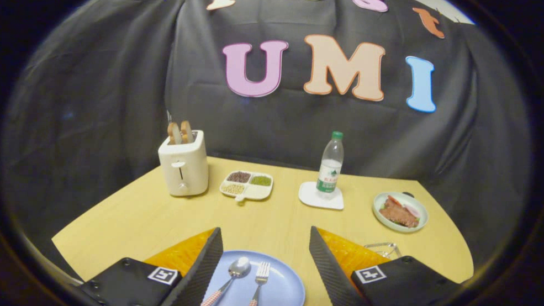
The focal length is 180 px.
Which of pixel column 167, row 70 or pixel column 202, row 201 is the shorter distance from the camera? pixel column 202, row 201
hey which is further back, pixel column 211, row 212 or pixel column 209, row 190 pixel column 209, row 190
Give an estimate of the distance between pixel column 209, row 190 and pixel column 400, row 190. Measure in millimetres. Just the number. 712
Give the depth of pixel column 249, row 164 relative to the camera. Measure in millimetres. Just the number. 726
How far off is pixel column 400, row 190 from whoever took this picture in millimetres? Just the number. 572
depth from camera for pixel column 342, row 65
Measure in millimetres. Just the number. 612
